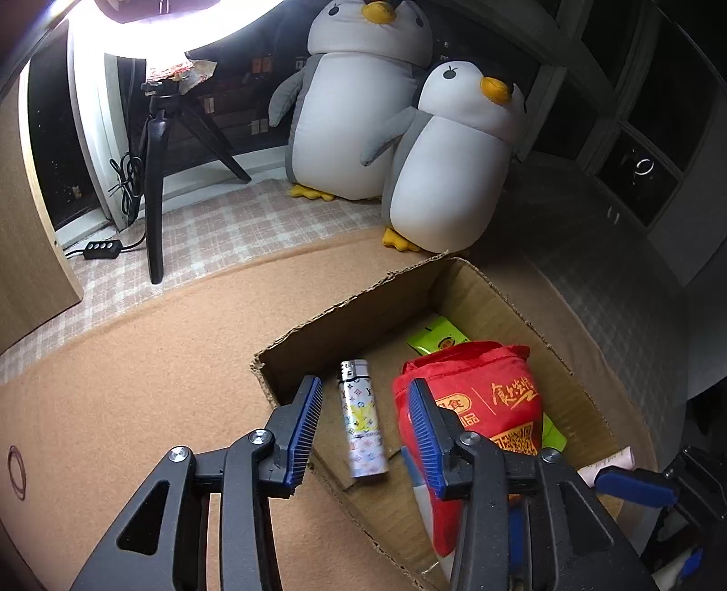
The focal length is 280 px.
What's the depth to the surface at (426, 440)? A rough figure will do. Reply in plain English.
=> The surface at (426, 440) has a depth from the camera of 9 cm.
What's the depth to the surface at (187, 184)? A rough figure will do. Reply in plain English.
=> The surface at (187, 184) has a depth from the camera of 33 cm.
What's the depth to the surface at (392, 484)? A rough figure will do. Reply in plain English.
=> The surface at (392, 484) has a depth from the camera of 18 cm.
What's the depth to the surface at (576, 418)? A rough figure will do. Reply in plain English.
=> The surface at (576, 418) has a depth from the camera of 18 cm.
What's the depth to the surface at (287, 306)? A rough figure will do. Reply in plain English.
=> The surface at (287, 306) has a depth from the camera of 25 cm.
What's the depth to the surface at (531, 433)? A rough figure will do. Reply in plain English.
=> The surface at (531, 433) has a depth from the camera of 13 cm.
